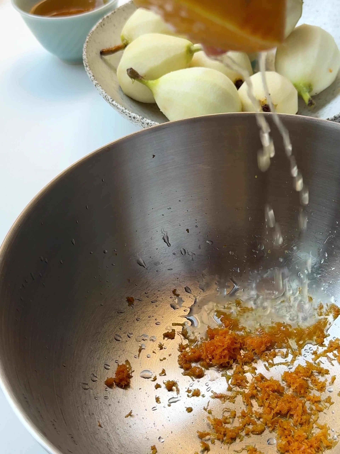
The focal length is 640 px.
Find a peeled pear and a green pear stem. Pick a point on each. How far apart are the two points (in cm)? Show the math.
Peeled pear: pixel (192, 92), depth ~ 48.8 cm
Green pear stem: pixel (138, 77), depth ~ 52.1 cm
Difference across the image ~ 4.7 cm
Depth difference = 52.1 - 48.8 = 3.3 cm
Total distance = sqrt(difference across the image**2 + depth difference**2) = sqrt(4.7**2 + 3.3**2) = 5.7 cm
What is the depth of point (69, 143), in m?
0.58
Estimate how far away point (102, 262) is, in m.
0.48
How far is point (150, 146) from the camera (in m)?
0.48
